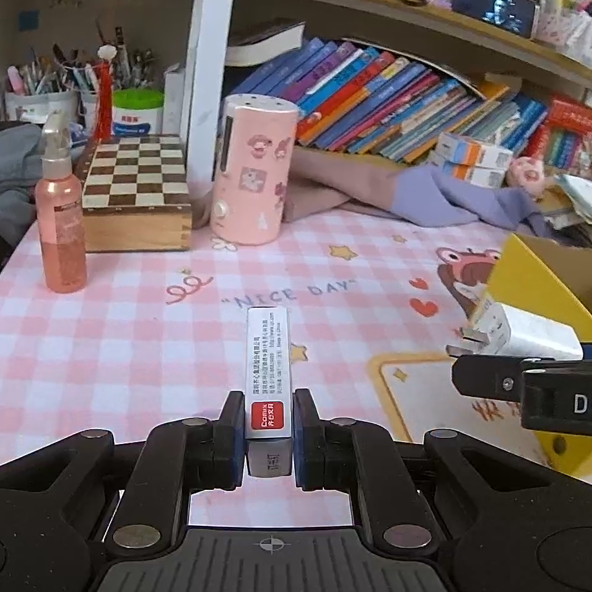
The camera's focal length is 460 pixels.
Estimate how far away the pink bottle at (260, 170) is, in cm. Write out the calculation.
Physical size ≈ 7.9 cm
Edge pixels: (217, 165), (287, 174)
Size in the image = √((287 - 217)² + (174 - 165)²) = 71 px
Depth = focal length · physical size / size in the image = 460 · 7.9 / 71 = 51.2 cm
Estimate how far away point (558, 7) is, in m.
0.592
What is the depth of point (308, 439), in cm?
9.9
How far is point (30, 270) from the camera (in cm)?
44.0
